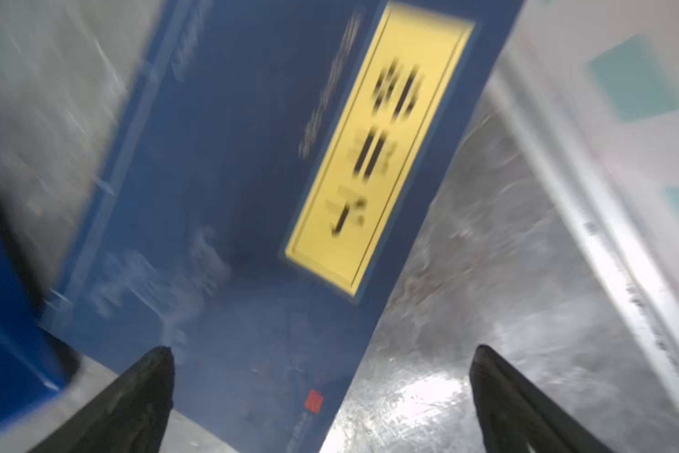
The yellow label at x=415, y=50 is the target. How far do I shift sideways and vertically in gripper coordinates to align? 1.2 inches to the right / 3.3 inches up
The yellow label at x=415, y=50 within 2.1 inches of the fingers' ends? No
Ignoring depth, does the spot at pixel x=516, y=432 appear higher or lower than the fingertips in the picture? Lower
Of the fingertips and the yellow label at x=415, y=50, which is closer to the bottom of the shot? The fingertips
